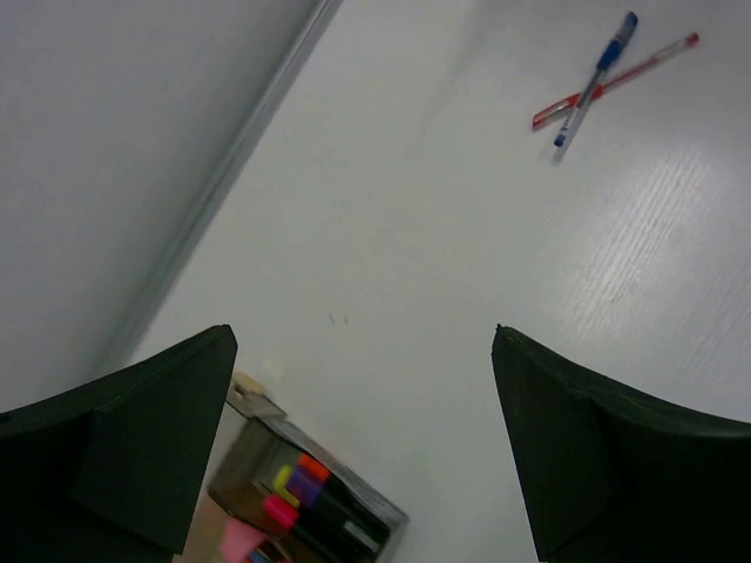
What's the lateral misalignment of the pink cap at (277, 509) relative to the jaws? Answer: 85mm to the left.
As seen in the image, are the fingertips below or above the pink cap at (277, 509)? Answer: Above.
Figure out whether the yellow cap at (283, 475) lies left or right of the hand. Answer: Left.
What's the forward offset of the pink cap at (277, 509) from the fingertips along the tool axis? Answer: 28mm.
